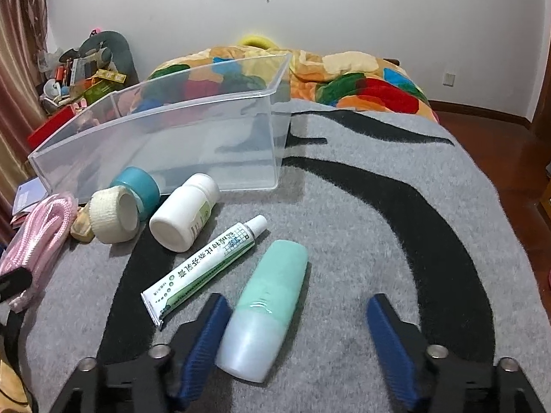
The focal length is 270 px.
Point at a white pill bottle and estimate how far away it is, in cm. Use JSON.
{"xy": [184, 219], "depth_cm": 13.9}
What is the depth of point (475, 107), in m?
1.518
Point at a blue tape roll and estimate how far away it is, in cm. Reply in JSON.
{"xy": [136, 189], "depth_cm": 16.0}
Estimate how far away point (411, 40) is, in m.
1.245
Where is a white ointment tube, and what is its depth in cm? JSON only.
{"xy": [207, 268], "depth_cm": 13.0}
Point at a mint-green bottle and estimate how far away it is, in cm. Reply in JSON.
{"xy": [265, 309], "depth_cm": 10.1}
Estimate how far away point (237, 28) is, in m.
1.255
